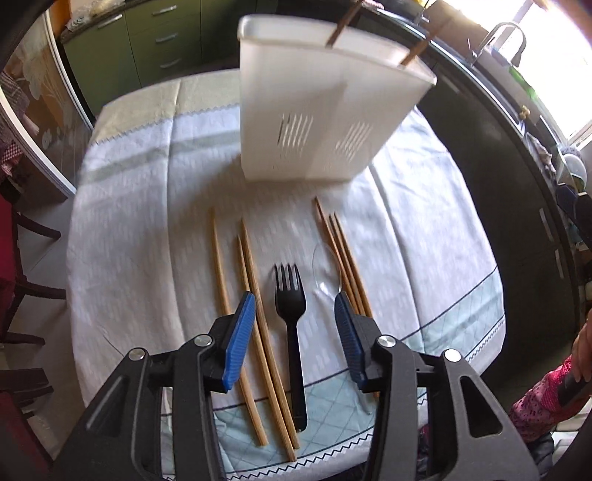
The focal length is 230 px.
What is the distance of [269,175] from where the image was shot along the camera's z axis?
8.86 inches

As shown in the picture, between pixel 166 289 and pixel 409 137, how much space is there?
397 millimetres

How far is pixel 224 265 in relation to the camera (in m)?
0.200

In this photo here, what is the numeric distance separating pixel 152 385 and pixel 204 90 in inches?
14.21

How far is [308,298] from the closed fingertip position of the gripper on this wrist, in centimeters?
7.7

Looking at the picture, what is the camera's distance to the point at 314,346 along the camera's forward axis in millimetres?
192

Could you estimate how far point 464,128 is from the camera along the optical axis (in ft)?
1.849

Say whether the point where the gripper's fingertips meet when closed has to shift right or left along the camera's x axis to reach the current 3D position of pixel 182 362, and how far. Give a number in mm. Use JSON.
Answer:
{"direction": "left", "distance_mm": 37}

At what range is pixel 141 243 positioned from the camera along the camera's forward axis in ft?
0.619

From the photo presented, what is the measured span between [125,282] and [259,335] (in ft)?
0.459

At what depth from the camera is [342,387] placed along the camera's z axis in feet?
0.599

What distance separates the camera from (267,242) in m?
0.214

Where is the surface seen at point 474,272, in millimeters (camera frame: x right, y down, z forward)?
(265, 45, 257)

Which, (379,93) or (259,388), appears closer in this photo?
(379,93)

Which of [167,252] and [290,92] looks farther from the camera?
[167,252]

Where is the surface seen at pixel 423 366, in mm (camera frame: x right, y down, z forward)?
(48, 46, 65)

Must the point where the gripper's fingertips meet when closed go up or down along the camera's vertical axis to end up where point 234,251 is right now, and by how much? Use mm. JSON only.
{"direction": "up", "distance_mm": 26}

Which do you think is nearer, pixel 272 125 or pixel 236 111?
pixel 272 125

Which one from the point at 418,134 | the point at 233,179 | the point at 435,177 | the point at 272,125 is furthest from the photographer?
the point at 418,134

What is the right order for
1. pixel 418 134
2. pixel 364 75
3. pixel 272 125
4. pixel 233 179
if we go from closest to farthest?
pixel 364 75
pixel 272 125
pixel 233 179
pixel 418 134

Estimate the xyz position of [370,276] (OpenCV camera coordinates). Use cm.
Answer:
(7.8, 3.5, 22.3)

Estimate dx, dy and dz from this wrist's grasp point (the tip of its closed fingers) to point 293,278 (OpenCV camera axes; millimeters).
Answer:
(0, -2, 77)

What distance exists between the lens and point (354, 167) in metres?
0.226

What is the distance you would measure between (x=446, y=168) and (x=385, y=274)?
0.792 ft

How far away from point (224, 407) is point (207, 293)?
108 mm

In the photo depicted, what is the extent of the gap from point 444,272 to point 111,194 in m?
0.415

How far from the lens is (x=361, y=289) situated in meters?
0.213
